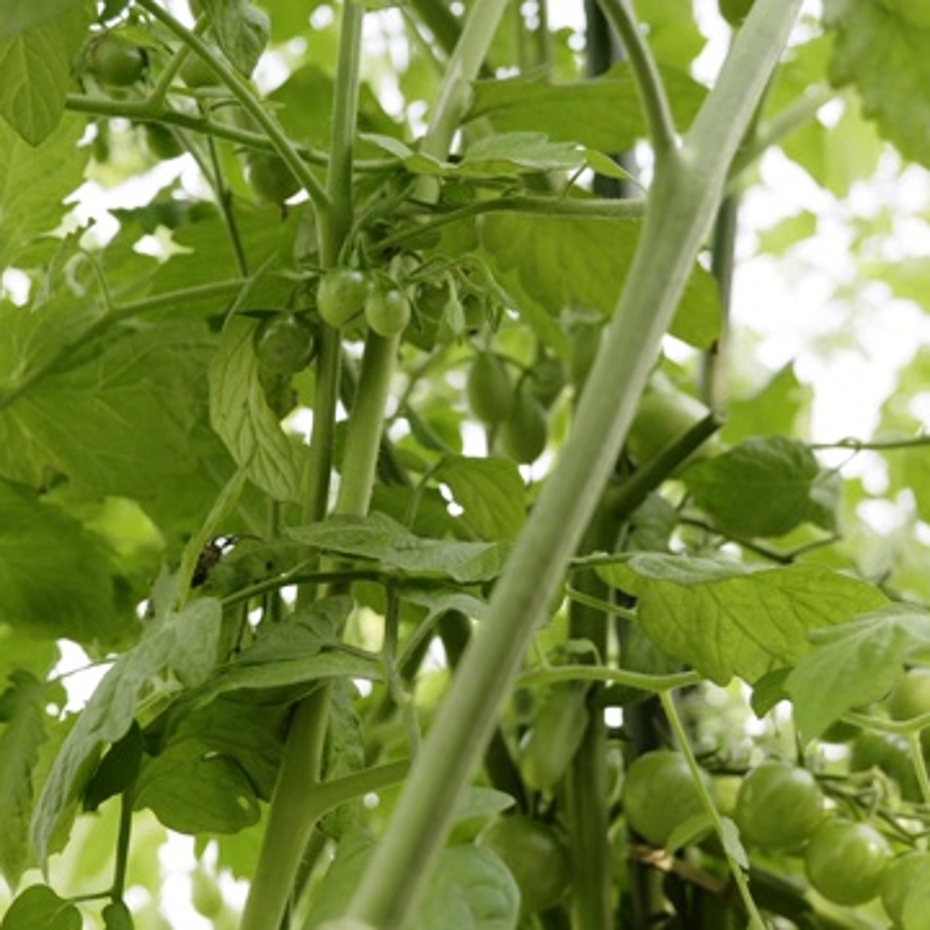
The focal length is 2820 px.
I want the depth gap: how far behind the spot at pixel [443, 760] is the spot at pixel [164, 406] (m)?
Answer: 0.375 m.
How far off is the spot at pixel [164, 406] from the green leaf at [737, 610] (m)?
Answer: 0.208 m.
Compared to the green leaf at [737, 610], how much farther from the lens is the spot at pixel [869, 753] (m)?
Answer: 0.249 m.
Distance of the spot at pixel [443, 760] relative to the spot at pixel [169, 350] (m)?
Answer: 0.389 m.
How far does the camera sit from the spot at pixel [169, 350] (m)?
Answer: 0.880 m.
